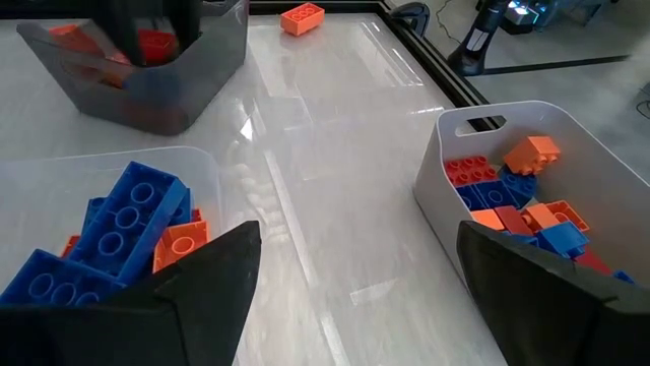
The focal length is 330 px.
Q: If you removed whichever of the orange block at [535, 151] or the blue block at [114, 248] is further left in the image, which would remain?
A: the orange block
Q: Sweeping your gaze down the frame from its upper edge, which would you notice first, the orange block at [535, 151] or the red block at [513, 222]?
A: the orange block
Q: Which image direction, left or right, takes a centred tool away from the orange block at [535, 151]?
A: left
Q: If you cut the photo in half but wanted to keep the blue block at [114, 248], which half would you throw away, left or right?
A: right
